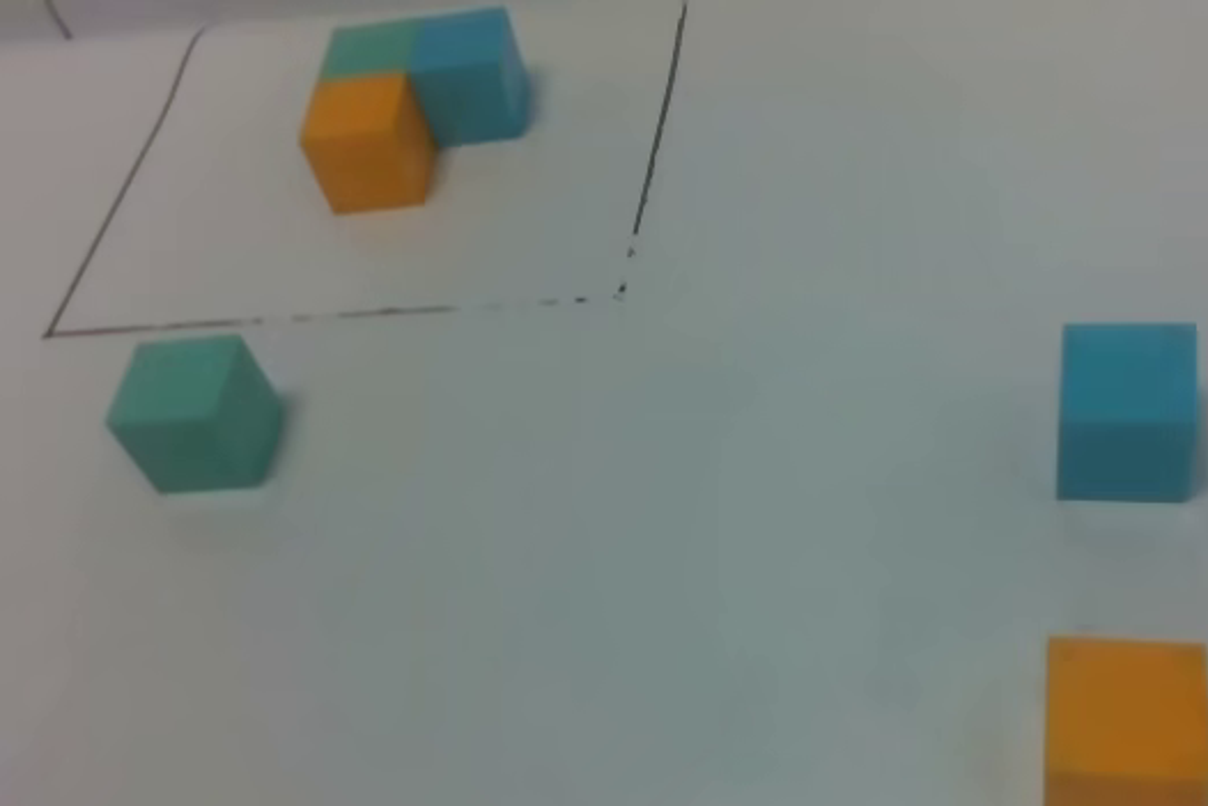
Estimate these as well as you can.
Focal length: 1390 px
**Question:** In a depth image where larger numbers mean farther from the camera, which would have the smaller value, the loose orange cube at (1126,738) or the template at (409,106)?
[a] the loose orange cube
[b] the template
**Answer:** [a] the loose orange cube

**Question:** From the camera's angle, does the template at (409,106) head right if it's pushed away from the loose orange cube at (1126,738)?
[a] yes
[b] no
**Answer:** [b] no

**Question:** If the picture were rotated 270 degrees clockwise, would the template at (409,106) appear below or above the loose blue cube at (1126,412)?
[a] above
[b] below
**Answer:** [b] below

**Question:** With x increasing to the right across the image, is the x-coordinate of the loose teal cube at (194,412) less than that of the loose blue cube at (1126,412)?
[a] no
[b] yes
**Answer:** [b] yes

**Question:** Should a planner that only sees the right half of the picture be able to grasp the loose teal cube at (194,412)?
[a] yes
[b] no
**Answer:** [b] no

